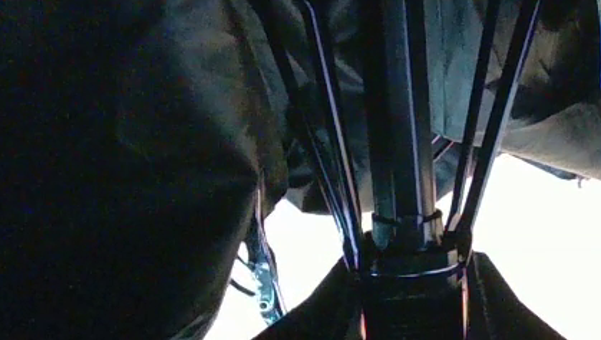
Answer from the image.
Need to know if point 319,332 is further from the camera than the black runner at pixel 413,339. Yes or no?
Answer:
no
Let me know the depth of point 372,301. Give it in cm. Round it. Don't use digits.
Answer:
twelve centimetres
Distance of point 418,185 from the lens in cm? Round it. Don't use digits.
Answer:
eleven centimetres
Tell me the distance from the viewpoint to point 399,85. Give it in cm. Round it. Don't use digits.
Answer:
eleven centimetres
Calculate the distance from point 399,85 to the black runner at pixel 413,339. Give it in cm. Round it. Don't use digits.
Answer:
five centimetres
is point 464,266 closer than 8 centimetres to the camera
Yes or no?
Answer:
no
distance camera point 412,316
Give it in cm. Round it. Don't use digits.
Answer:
twelve centimetres
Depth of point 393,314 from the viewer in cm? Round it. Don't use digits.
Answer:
twelve centimetres
